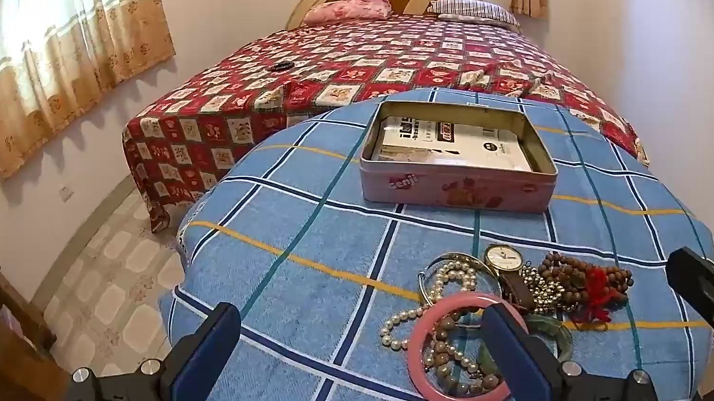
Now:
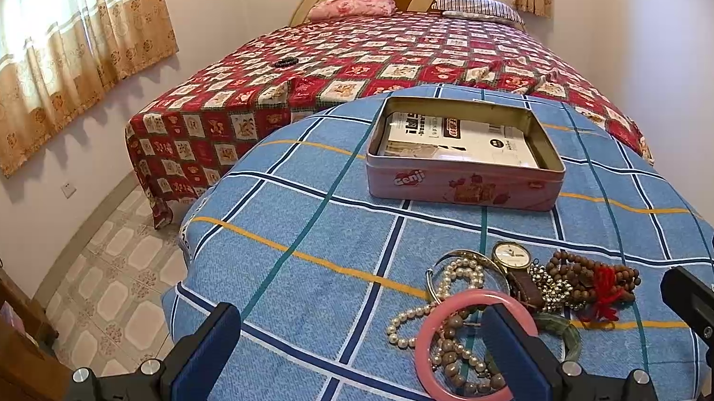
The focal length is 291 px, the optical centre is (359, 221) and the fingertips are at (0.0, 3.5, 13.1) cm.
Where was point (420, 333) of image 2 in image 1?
[413, 335]
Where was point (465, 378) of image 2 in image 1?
[458, 378]
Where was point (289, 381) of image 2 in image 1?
[284, 383]
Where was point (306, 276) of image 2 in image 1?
[301, 280]
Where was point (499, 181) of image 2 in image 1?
[492, 184]
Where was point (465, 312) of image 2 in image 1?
[457, 314]
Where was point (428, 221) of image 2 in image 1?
[420, 225]
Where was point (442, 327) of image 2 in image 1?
[434, 328]
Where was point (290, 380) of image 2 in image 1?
[285, 382]
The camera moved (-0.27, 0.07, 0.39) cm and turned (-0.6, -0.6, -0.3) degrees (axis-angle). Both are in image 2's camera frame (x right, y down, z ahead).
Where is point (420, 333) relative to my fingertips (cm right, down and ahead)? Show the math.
Same point in image 1: (413, 335)
Lens distortion: small
With the camera's turn undone = (413, 335) rotated by (0.6, 0.6, 0.3) degrees = (415, 332)
Shift in x = 415 − 420 = -5 px, too small to triangulate
Estimated depth ≈ 17.2 cm
Right of the camera ≈ 3.9 cm
Down from the camera ≈ 7.1 cm
Offset = (right, down, depth) − fingertips = (3.9, 7.1, 17.2) − (0.0, 3.5, 13.1) = (3.9, 3.6, 4.1) cm
Between the fingers? no
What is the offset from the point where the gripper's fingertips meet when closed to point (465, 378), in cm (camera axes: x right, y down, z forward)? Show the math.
Same point in image 1: (458, 378)
Lens distortion: too large to triangulate
Estimated depth ≈ 15.6 cm
Right of the camera ≈ 6.7 cm
Down from the camera ≈ 9.9 cm
Offset = (right, down, depth) − fingertips = (6.7, 9.9, 15.6) − (0.0, 3.5, 13.1) = (6.7, 6.4, 2.5) cm
Between the fingers? no
